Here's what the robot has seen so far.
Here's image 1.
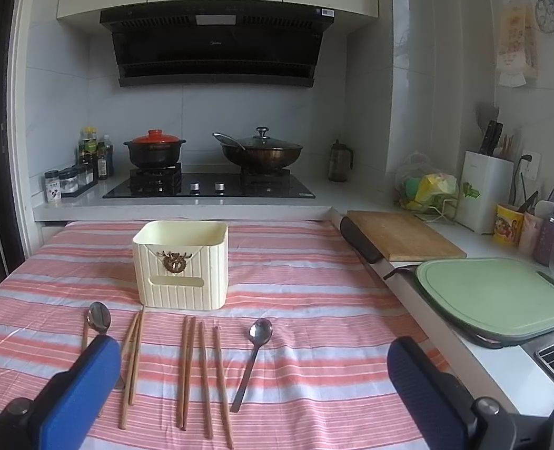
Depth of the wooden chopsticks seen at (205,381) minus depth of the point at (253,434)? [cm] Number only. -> 7.1
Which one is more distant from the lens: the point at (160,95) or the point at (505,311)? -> point at (160,95)
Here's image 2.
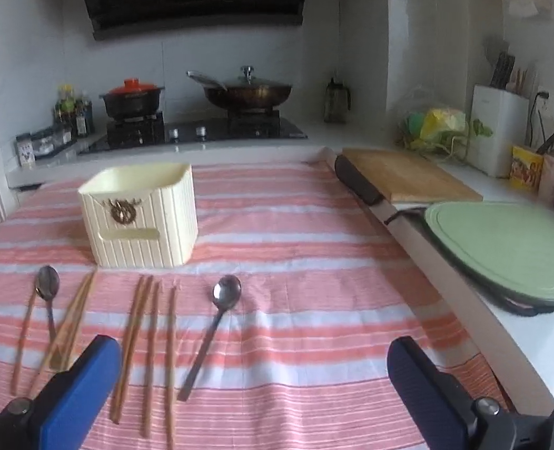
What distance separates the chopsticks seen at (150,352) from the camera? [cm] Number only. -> 30.7
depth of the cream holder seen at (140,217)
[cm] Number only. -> 41.1
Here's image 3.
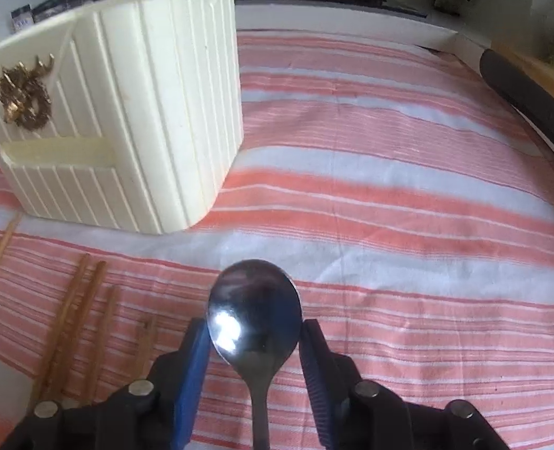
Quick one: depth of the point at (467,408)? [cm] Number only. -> 6.4
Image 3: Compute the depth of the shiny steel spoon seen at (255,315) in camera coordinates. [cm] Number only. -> 11.0
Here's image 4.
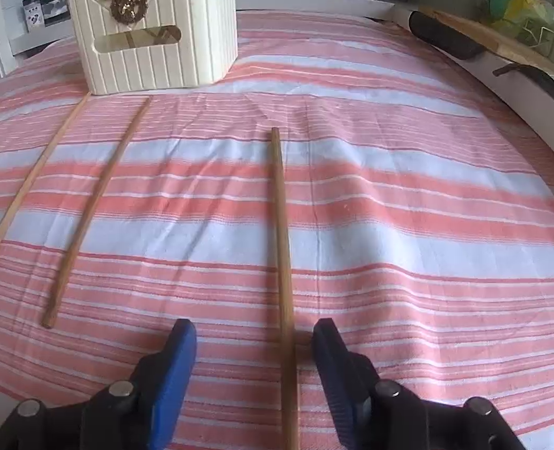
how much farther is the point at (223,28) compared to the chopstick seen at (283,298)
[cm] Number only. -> 14.0
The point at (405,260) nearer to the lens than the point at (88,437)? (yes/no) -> no
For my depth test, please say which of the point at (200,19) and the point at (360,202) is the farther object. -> point at (200,19)
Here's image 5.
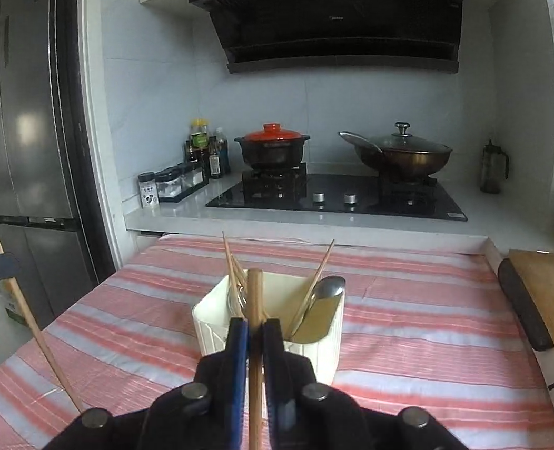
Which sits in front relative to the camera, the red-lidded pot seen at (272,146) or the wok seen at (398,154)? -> wok
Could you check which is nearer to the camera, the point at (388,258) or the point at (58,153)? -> point at (388,258)
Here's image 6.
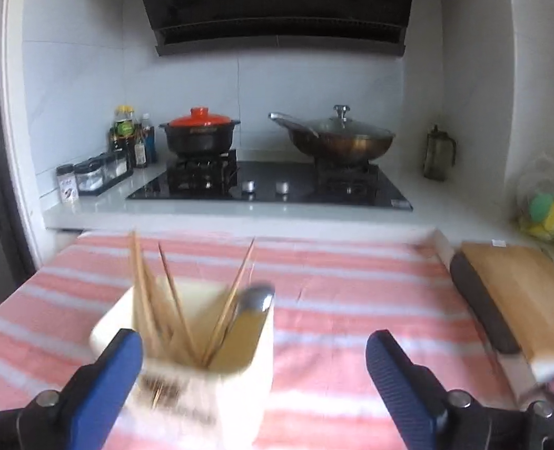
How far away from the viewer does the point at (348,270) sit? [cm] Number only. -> 59.9
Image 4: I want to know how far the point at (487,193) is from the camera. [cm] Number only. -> 19.0
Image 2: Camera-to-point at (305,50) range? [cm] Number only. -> 128.2
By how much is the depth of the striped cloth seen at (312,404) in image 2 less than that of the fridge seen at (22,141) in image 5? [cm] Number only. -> 63.4
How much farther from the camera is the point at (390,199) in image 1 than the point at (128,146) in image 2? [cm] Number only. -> 19.5
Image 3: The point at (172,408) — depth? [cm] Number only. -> 6.5
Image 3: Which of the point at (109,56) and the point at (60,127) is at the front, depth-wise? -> point at (109,56)
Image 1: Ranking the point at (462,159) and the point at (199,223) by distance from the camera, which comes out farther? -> point at (462,159)
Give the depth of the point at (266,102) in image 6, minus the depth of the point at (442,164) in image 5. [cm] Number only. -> 28.3
